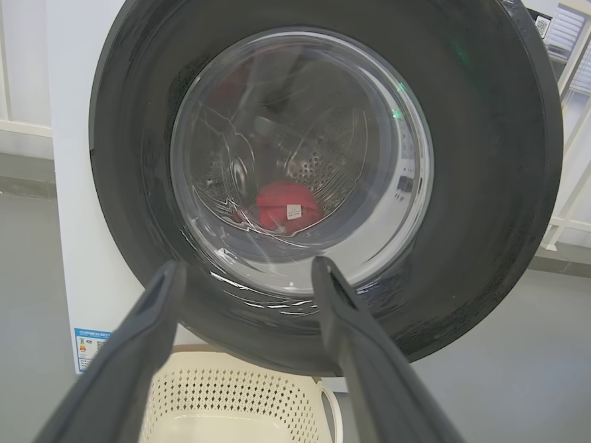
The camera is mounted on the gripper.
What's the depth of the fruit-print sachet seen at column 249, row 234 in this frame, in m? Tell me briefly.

I don't see any fruit-print sachet in this image.

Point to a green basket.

This image doesn't seem to have a green basket in it.

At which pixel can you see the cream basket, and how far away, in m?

column 225, row 403, 0.544 m

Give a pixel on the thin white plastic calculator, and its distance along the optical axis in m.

I don't see a thin white plastic calculator.

